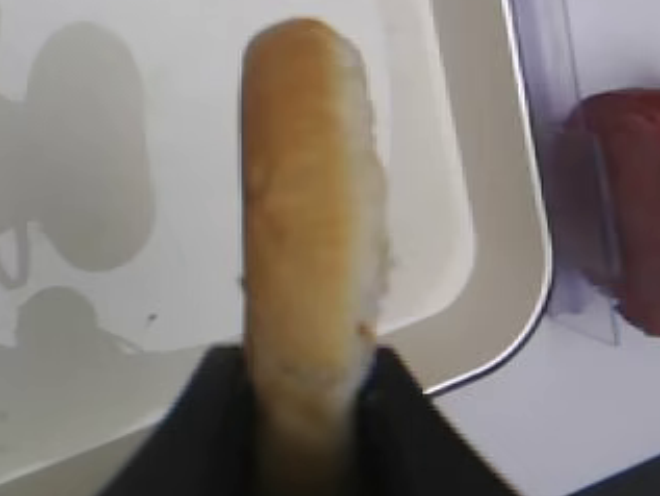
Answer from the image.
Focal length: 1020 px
What's the camera depth reading for the surface at (103, 7) (centimetres)?
Answer:
About 23.8cm.
Tell me: the surface at (332, 476) or the surface at (196, 78), which is nearer the camera?
Answer:
That's the surface at (332, 476).
What's the camera's distance to the surface at (525, 140) (centimetres)?
Answer:
Close to 26.1cm.
